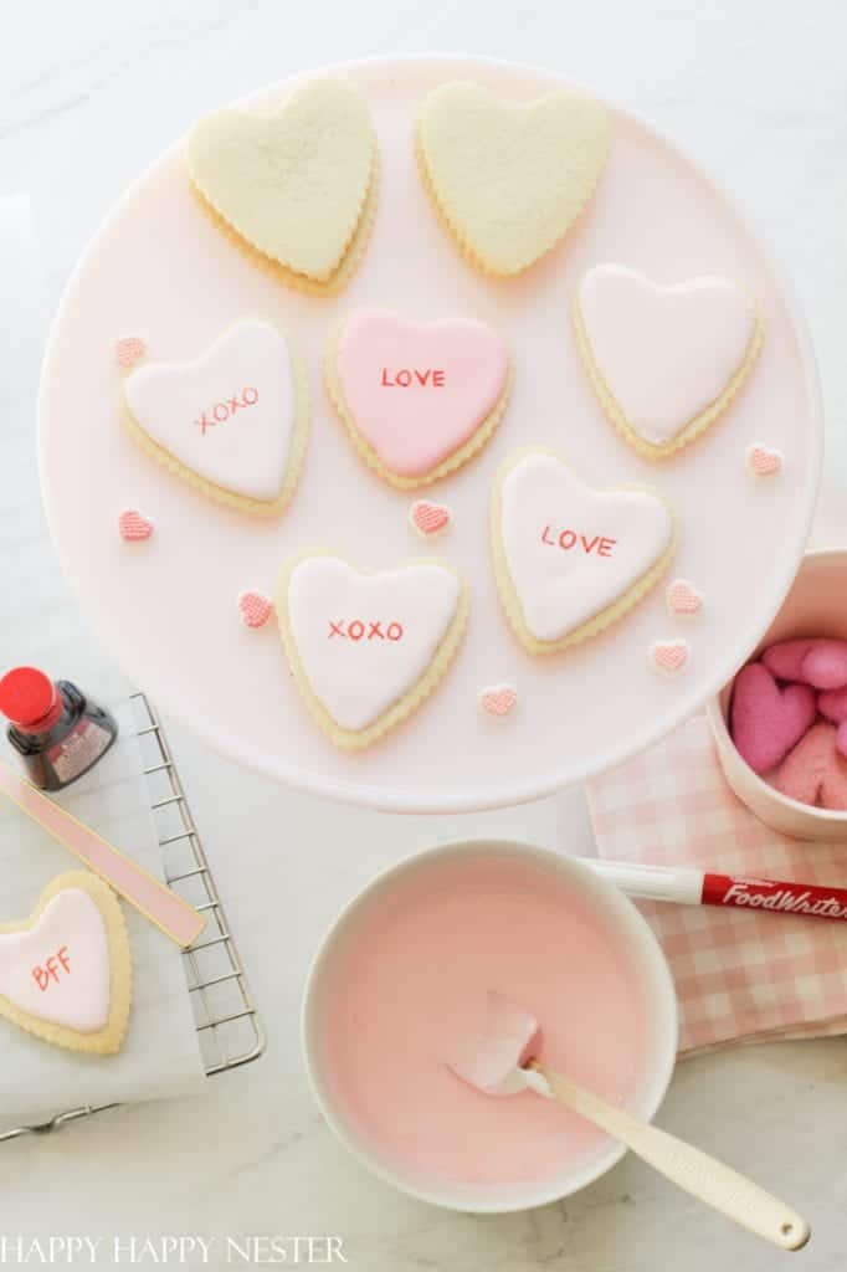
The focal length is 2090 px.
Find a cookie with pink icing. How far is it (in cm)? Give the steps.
Pixel: (573, 548)
Edge pixels: (512, 457), (616, 620)
Apparent span = sqrt((616 - 512)**2 + (620 - 457)**2) = 193 px
Physical span ~ 7.3 cm
Depth = focal length * physical span / apparent span = 2090 * 7.3 / 193 = 79.1 cm
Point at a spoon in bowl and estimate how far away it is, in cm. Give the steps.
Pixel: (652, 1145)
Edge pixels: (467, 1039), (805, 1241)
Apparent span = sqrt((805 - 467)**2 + (1241 - 1039)**2) = 394 px
Physical span ~ 16.1 cm
Depth = focal length * physical span / apparent span = 2090 * 16.1 / 394 = 85.4 cm
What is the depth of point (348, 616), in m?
0.785
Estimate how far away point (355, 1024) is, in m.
0.895
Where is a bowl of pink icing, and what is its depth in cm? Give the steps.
Pixel: (440, 1001)
Edge pixels: (347, 1144), (626, 899)
Apparent span = sqrt((626 - 347)**2 + (1144 - 899)**2) = 371 px
Physical span ~ 15.9 cm
Depth = focal length * physical span / apparent span = 2090 * 15.9 / 371 = 89.6 cm
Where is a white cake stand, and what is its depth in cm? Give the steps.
Pixel: (370, 522)
Edge pixels: (46, 471), (815, 471)
Apparent span = 815 - 46 = 769 px
Physical span ~ 29.4 cm
Depth = focal length * physical span / apparent span = 2090 * 29.4 / 769 = 79.9 cm
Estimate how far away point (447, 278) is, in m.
0.812
